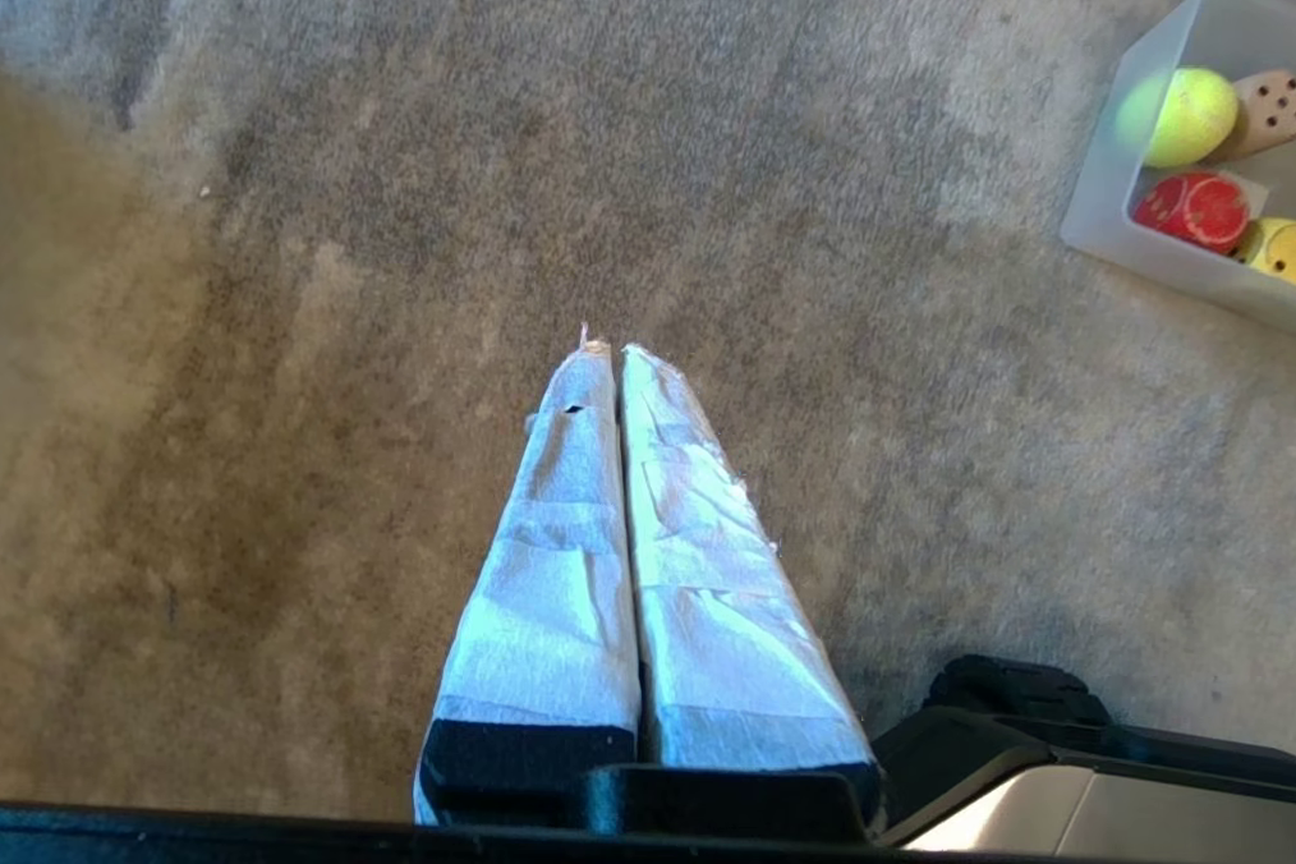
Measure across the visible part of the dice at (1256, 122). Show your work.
Real size ≈ 5.1 cm
Edges: (1242, 79), (1265, 148)
Size in pixels = √((1265 − 1242)² + (148 − 79)²) = 73 px
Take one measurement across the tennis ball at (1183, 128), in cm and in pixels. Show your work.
Real size ≈ 5.7 cm
Edges: (1168, 86), (1195, 161)
Size in pixels = √((1195 − 1168)² + (161 − 86)²) = 80 px
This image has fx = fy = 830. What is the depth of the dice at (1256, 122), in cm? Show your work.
Depth = focal length × real size / size in pixels = 830 × 5.1 / 73 = 58.0 cm
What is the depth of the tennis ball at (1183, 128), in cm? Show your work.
Depth = focal length × real size / size in pixels = 830 × 5.7 / 80 = 59.1 cm
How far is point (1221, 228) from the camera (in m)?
0.562
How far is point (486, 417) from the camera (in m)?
0.589
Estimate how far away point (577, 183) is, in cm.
59.7
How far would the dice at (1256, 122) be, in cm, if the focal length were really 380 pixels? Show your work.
Depth = focal length × real size / size in pixels = 380 × 5.1 / 73 = 26.5 cm
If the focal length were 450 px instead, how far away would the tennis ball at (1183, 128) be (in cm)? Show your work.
Depth = focal length × real size / size in pixels = 450 × 5.7 / 80 = 32.1 cm
